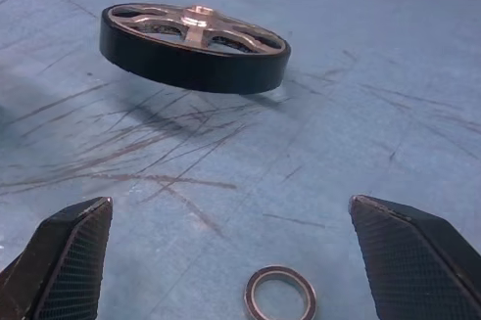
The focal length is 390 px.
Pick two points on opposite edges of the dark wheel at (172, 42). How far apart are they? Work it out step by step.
True size: about 7.8 cm
Opposite edges: (101, 26), (284, 68)
Apparent size = sqrt((284 - 101)^2 + (68 - 26)^2) = 188 px
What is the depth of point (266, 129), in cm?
17.0
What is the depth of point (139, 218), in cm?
13.4
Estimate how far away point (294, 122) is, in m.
0.174
